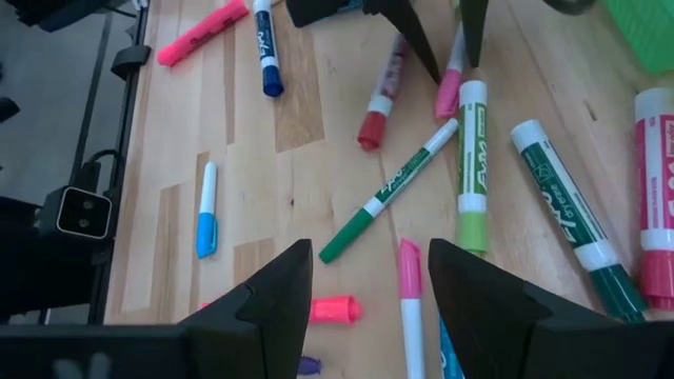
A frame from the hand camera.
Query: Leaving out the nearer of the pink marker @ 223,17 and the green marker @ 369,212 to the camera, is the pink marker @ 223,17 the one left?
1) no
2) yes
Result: 2)
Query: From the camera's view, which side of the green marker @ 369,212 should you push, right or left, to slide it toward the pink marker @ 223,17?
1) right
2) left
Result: 1)
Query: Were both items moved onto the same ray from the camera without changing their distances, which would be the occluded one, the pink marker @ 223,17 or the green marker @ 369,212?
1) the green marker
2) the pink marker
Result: 2)
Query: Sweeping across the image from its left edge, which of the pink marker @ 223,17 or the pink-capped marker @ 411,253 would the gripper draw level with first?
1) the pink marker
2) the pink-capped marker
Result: 1)
